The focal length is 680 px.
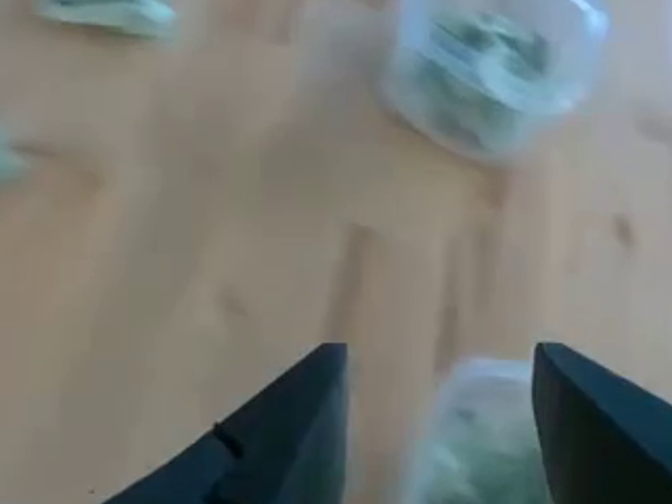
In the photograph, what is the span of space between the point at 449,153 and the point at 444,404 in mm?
146

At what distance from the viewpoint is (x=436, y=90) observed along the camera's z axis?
28.5 centimetres

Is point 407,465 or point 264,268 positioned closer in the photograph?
point 407,465

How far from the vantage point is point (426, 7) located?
0.275 m

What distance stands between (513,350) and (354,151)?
4.11 inches

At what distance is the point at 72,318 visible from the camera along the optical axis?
22.3 cm

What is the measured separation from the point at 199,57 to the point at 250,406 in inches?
9.30

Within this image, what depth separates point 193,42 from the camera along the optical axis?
0.293m

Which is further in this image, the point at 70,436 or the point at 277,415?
the point at 70,436

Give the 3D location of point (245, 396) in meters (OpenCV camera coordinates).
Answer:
(-0.029, 0.047, 0.225)

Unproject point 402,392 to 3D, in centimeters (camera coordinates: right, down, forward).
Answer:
(2.4, 4.9, 24.0)

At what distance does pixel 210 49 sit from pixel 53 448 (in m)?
0.171

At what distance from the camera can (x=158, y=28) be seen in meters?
0.291

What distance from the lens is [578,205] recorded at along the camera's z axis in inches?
12.07

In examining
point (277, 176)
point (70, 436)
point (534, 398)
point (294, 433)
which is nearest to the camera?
point (294, 433)

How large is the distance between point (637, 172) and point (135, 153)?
23.4cm

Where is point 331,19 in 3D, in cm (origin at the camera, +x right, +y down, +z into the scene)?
(-0.1, -10.9, 32.3)

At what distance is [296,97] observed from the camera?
294mm

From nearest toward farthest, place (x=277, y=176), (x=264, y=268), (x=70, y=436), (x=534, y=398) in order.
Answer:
(x=534, y=398)
(x=70, y=436)
(x=264, y=268)
(x=277, y=176)

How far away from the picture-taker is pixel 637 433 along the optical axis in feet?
0.242

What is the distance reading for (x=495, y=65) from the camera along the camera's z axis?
264 millimetres

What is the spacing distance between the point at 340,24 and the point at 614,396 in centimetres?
27.2

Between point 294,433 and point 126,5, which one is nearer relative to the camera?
point 294,433
